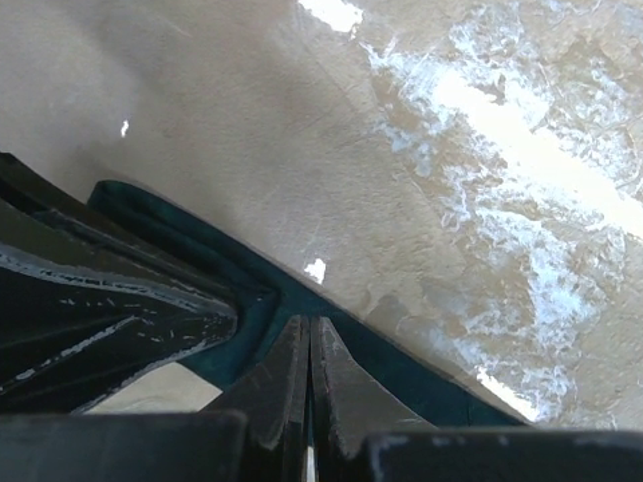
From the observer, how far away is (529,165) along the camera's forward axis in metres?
0.159

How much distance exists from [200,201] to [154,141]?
0.025m

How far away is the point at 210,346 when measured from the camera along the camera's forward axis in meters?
0.162

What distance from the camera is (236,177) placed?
175mm

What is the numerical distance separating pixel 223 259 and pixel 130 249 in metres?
0.043

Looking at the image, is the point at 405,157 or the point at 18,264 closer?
the point at 18,264

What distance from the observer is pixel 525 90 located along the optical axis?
15.5 centimetres

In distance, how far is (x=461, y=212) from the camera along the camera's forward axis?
0.164m

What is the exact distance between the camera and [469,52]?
6.16 inches

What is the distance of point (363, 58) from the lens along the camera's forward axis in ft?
0.530

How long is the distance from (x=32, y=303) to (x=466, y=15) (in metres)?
0.138

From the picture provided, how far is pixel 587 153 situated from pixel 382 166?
0.196ft

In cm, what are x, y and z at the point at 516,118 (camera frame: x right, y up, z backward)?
(5.7, 3.6, -15.7)

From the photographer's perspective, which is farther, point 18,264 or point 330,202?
point 330,202

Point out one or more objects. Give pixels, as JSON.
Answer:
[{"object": "tie", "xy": [277, 303]}]

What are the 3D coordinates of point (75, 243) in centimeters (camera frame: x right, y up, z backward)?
(-5.5, 0.0, -11.7)

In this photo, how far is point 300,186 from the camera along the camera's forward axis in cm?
17.2
